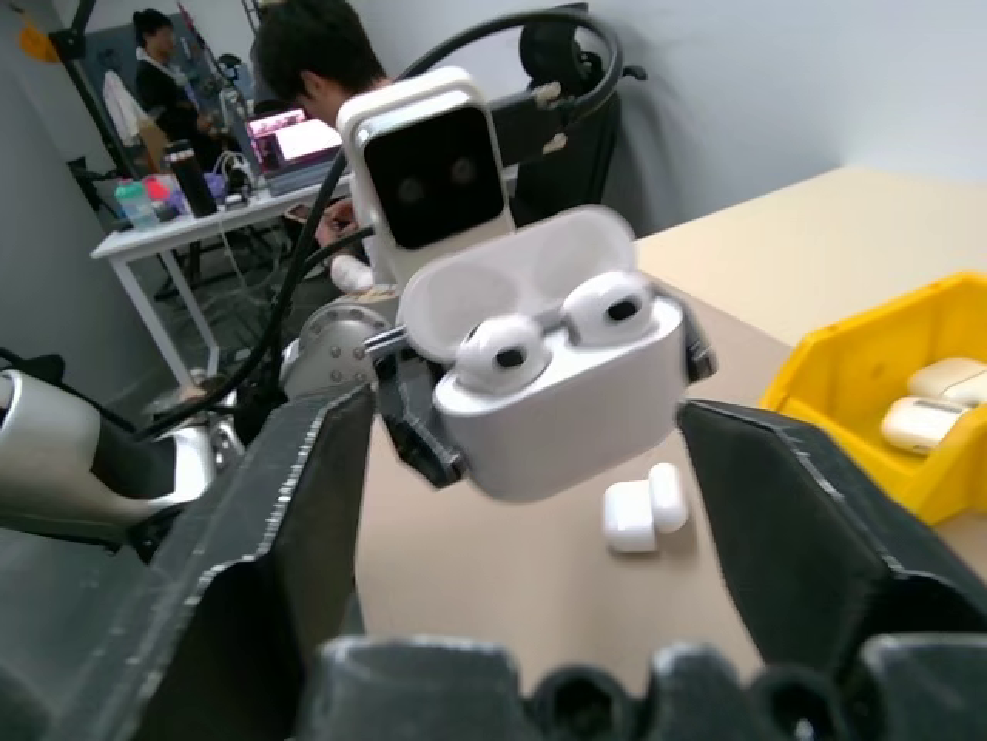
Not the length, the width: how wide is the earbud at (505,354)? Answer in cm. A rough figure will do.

2 centimetres

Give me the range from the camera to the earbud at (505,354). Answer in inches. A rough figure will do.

5 inches

